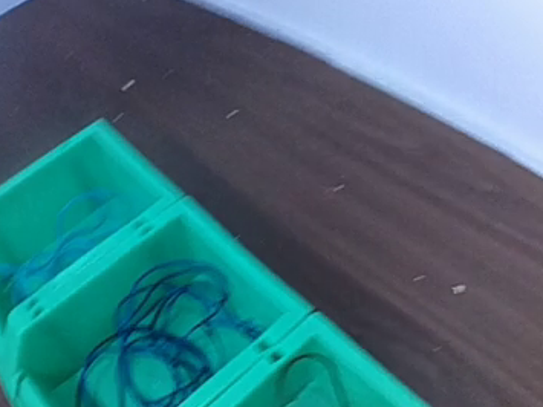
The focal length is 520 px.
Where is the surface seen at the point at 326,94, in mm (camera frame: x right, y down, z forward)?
(57, -115, 537)

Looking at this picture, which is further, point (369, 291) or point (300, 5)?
point (300, 5)

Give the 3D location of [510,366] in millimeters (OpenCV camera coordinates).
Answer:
(171, 118, 334)

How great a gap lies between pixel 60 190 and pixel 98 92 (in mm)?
199

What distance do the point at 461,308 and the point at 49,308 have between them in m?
0.29

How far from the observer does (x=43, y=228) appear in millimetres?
413

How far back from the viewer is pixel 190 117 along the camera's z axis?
527 millimetres

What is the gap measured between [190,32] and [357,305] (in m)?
0.42

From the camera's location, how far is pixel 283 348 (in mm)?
277

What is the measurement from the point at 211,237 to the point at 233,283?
0.03m

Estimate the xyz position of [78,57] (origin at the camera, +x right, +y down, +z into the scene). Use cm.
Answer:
(-25.0, -18.7, 62.2)

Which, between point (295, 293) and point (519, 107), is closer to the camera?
point (295, 293)

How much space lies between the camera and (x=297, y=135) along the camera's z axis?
1.637 feet

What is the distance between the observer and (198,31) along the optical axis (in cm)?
63.5

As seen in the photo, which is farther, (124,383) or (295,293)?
(295,293)

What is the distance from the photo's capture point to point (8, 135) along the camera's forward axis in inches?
21.04

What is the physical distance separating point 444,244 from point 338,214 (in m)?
0.09

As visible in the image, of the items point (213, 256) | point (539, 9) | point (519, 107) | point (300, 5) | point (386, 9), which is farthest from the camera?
point (300, 5)

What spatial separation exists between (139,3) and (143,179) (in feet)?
1.44

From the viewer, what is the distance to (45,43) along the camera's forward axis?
0.66m

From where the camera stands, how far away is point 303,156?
48.0cm

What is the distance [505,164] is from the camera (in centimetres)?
45.9

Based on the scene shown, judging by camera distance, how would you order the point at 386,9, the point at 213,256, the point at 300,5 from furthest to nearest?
the point at 300,5 > the point at 386,9 > the point at 213,256
